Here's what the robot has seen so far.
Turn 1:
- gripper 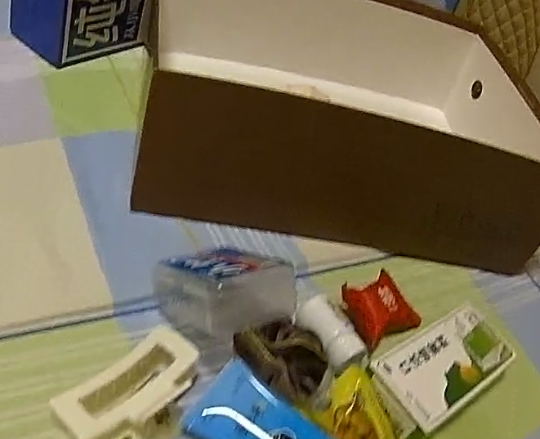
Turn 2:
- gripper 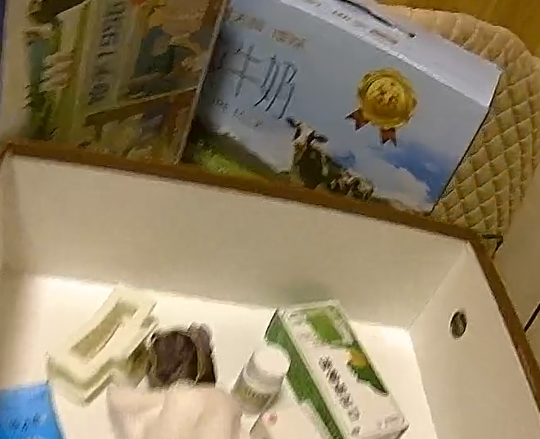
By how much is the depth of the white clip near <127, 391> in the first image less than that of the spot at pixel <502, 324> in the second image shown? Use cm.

8.9

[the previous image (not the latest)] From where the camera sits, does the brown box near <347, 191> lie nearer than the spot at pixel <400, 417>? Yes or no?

No

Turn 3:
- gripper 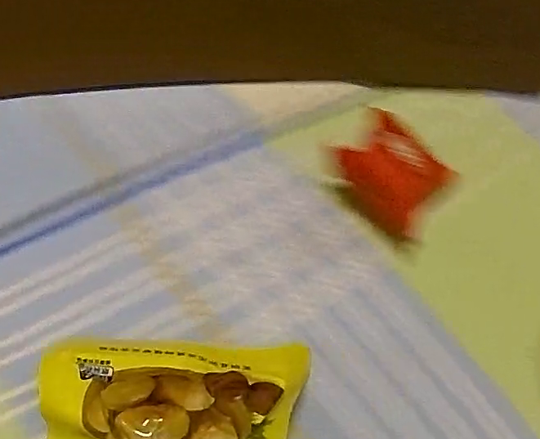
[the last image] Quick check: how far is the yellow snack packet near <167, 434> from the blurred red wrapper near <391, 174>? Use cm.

13.6

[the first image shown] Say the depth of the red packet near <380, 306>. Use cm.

40.4

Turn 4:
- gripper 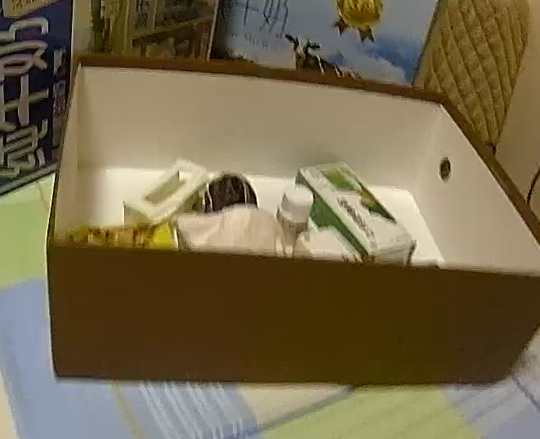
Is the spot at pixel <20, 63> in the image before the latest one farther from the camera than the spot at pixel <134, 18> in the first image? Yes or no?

No

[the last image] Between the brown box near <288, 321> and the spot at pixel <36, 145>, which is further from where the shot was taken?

spot at pixel <36, 145>

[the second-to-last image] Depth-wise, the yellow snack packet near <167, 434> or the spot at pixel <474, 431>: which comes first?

yellow snack packet near <167, 434>

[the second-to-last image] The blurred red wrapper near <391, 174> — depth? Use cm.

23.5

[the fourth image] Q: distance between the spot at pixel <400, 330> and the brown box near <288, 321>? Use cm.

7.8

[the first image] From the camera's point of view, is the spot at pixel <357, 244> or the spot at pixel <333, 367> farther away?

spot at pixel <357, 244>

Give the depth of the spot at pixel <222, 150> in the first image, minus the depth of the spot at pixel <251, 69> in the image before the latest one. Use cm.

11.8

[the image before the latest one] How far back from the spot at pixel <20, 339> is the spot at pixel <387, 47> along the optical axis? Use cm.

10.7

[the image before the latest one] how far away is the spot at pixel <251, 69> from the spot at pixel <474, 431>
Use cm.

18.1

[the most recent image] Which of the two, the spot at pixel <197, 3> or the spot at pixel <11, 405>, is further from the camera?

spot at pixel <197, 3>

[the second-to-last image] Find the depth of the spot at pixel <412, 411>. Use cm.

19.9

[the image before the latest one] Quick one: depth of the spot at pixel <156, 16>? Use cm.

23.7

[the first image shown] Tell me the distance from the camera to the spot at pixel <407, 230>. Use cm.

46.7

